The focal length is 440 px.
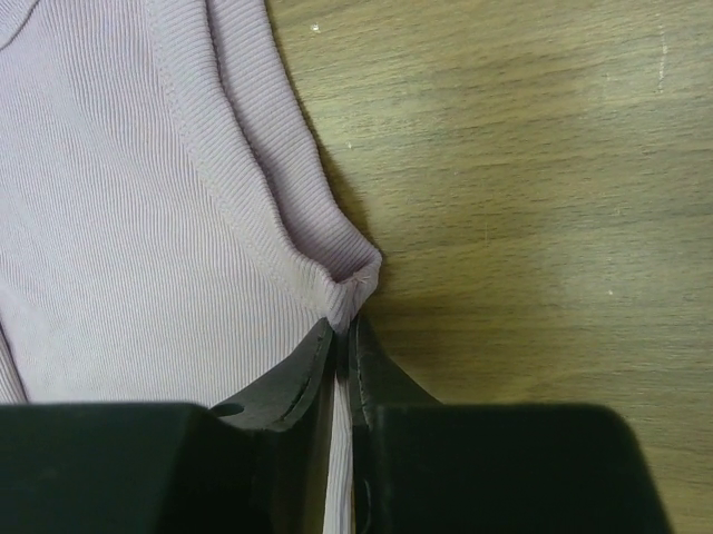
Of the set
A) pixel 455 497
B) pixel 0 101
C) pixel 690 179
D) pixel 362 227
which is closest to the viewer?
pixel 455 497

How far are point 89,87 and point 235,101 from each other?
62 millimetres

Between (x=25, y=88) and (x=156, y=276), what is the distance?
87mm

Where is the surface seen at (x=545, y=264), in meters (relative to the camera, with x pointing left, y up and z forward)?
(-0.053, 0.002, 0.125)

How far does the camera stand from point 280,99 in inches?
5.31

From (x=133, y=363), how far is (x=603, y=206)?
0.20m

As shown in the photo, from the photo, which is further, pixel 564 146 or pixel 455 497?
pixel 564 146

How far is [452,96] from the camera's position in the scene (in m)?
0.12

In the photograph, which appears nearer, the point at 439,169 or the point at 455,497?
the point at 455,497

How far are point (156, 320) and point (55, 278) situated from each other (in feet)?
0.19

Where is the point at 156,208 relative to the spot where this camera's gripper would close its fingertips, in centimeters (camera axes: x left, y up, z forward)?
(7.3, 4.3, 2.0)

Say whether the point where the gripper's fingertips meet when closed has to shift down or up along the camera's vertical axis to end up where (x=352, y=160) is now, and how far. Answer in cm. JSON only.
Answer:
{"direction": "up", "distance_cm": 5.2}

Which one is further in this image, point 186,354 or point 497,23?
point 186,354

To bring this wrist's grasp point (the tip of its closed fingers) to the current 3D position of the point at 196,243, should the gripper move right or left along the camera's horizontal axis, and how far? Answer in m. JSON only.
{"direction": "left", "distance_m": 0.057}

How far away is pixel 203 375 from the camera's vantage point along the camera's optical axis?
0.19 m

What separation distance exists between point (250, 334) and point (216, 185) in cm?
6.0

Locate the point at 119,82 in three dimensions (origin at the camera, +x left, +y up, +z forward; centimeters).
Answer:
(8.5, 6.7, 15.5)

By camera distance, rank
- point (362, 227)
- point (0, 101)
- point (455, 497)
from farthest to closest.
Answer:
point (0, 101) → point (362, 227) → point (455, 497)

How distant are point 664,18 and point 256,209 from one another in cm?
12.2

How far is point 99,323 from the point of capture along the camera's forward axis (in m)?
0.20

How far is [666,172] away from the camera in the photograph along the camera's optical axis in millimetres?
109

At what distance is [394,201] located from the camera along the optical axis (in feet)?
0.44

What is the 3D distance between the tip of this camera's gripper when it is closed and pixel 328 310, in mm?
8

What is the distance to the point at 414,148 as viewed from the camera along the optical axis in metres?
0.13

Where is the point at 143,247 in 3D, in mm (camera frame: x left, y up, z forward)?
(87, 9, 176)

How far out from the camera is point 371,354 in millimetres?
106

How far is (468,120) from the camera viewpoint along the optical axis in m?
0.12
